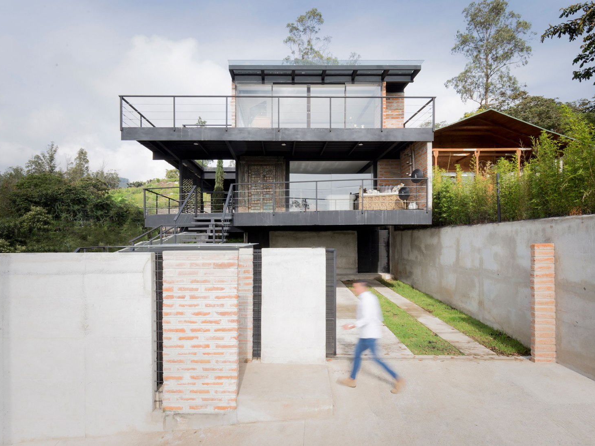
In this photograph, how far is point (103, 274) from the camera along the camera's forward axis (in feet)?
11.1

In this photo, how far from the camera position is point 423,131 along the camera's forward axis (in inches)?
408

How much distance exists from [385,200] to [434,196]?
66.2 inches

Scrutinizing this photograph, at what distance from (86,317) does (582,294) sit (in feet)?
19.4

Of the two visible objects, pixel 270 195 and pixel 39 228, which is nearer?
pixel 270 195

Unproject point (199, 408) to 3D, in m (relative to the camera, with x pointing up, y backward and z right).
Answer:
(-1.90, -3.35, -1.00)

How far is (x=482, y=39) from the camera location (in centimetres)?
2397

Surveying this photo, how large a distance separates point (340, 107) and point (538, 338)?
9901mm

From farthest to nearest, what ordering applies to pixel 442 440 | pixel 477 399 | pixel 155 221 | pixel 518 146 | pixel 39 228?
pixel 39 228 → pixel 518 146 → pixel 155 221 → pixel 477 399 → pixel 442 440

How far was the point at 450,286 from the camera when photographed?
8702 mm

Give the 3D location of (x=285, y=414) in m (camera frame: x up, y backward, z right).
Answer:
(-2.00, -3.41, -0.13)

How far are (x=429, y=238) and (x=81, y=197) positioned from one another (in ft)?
79.1

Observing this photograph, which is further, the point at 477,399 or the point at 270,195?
the point at 270,195

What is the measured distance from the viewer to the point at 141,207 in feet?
92.6

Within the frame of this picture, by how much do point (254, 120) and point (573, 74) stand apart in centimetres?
1189

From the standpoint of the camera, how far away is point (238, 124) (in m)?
12.1

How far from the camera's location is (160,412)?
3.36 meters

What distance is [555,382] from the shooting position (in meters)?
4.01

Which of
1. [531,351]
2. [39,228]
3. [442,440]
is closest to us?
[442,440]

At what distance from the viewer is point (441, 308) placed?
331 inches

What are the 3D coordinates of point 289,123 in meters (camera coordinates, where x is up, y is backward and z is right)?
(3.70, -12.13, -0.28)

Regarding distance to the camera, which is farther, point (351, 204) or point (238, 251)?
point (351, 204)

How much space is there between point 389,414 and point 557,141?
502cm
